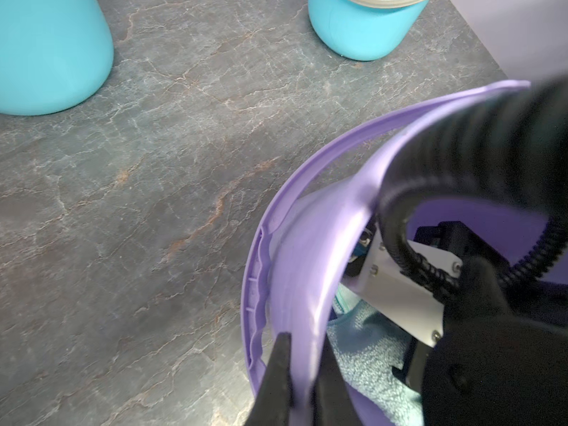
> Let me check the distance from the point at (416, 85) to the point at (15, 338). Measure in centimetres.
Around 59.5 centimetres.
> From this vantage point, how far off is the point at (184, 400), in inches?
I'd say 9.3 inches.
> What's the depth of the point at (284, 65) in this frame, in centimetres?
36.8 centimetres.
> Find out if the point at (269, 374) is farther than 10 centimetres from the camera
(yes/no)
no
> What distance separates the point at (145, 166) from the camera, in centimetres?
It's about 29.4 centimetres away.
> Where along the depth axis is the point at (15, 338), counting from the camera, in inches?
9.2 inches, roughly.
